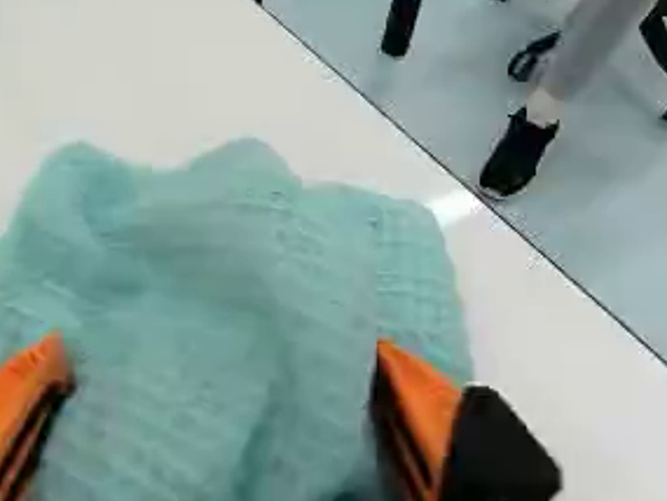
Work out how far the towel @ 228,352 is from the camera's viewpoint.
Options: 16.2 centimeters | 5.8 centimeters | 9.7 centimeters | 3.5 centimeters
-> 16.2 centimeters
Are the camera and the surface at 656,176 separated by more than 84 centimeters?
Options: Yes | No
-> Yes
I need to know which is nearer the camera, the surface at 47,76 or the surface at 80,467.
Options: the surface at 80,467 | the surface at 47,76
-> the surface at 80,467
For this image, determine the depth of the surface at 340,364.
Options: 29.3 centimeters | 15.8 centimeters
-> 15.8 centimeters
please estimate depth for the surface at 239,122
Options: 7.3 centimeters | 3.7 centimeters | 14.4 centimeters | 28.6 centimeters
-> 28.6 centimeters
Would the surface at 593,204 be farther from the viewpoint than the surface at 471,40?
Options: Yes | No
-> No
